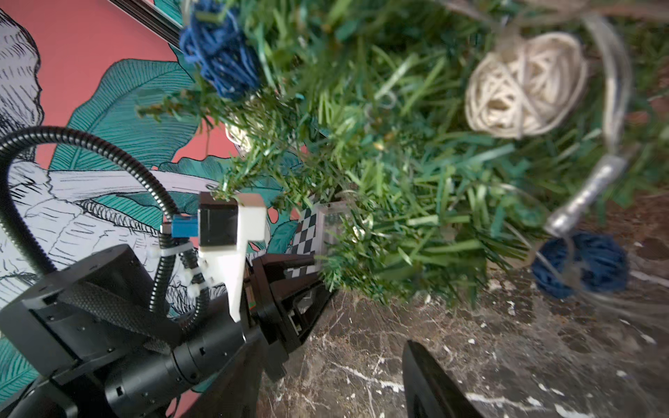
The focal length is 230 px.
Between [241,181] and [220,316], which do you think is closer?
[241,181]

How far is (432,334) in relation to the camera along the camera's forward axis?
0.28m

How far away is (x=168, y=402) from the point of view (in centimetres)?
18.6

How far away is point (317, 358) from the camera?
429 mm

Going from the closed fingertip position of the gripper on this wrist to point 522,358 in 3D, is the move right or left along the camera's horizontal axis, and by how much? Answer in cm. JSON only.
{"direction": "right", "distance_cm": 17.1}

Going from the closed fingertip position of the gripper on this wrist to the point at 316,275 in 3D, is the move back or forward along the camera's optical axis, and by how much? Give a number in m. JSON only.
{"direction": "forward", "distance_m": 0.130}

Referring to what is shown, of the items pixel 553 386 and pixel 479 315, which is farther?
pixel 479 315

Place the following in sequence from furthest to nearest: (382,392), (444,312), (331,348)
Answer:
(331,348)
(382,392)
(444,312)

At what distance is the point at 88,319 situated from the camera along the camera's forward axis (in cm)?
14.9

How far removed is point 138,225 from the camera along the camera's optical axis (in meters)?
0.51

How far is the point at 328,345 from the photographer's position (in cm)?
41.7

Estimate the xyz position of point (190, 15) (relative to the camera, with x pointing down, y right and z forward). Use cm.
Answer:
(-6.8, -5.2, 8.6)

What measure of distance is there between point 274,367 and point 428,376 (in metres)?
0.16

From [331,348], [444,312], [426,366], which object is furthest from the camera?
[331,348]

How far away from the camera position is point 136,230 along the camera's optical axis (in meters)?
0.51

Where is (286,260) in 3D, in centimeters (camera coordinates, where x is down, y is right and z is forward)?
(4.3, -4.5, 23.3)

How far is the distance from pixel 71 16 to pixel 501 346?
0.91 m

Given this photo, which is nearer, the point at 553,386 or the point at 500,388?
the point at 553,386

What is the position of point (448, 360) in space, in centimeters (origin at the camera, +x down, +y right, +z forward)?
(14.9, 12.9, 25.6)

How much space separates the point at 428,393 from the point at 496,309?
8.80 inches

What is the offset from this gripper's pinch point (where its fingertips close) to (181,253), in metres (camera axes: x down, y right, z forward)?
(-0.025, -0.107, 0.071)

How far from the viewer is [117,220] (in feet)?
1.62

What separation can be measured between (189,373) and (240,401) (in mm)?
156

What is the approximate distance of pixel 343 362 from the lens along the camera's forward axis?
0.38 meters

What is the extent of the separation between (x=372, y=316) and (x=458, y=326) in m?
0.13

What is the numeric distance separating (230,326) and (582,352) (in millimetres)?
281

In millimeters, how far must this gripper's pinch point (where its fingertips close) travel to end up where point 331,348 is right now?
355
